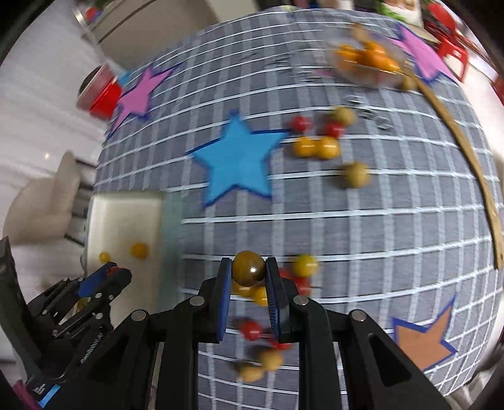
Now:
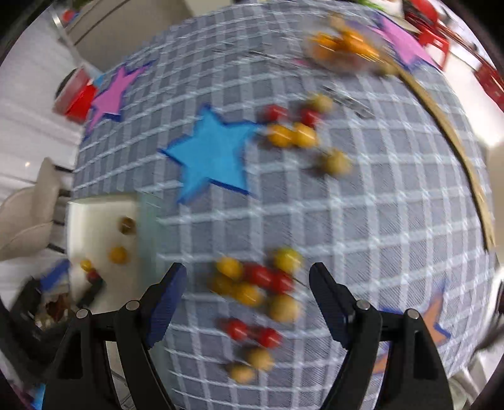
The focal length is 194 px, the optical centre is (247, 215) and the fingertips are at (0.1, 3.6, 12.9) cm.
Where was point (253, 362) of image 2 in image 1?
[263, 363]
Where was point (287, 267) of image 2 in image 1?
[305, 273]
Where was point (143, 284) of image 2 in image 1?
[164, 280]
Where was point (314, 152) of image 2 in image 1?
[336, 163]
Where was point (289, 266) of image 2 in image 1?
[307, 273]
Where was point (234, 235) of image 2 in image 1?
[256, 240]
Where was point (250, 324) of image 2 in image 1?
[264, 324]
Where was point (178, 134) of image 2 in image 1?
[205, 137]
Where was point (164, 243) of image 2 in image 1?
[188, 243]
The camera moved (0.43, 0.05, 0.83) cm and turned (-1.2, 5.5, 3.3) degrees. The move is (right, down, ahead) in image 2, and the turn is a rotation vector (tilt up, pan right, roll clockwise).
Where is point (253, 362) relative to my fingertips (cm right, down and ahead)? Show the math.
Same point in image 1: (263, 363)
Lens distortion: too large to triangulate
Estimated depth ≈ 15.1 cm
Right of the camera ≈ 0.6 cm
Down from the camera ≈ 14.5 cm
Offset = (right, down, depth) - fingertips = (0.6, 14.5, 15.1) - (0.1, 3.6, 12.9) = (0.5, 10.9, 2.2) cm
Between the fingers? no
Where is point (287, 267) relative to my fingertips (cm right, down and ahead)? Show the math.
Same point in image 1: (305, 273)
Lens distortion: small
Without the rotation = (305, 273) rotated by (1.2, -5.5, -3.3) degrees = (288, 264)
Parallax in y = 264 - 267 = -3 px, too small to triangulate
Estimated depth ≈ 16.0 cm
Right of the camera ≈ 3.4 cm
Down from the camera ≈ 4.4 cm
Offset = (right, down, depth) - fingertips = (3.4, 4.4, 16.0) - (0.1, 3.6, 12.9) = (3.3, 0.8, 3.1) cm
Between the fingers? no
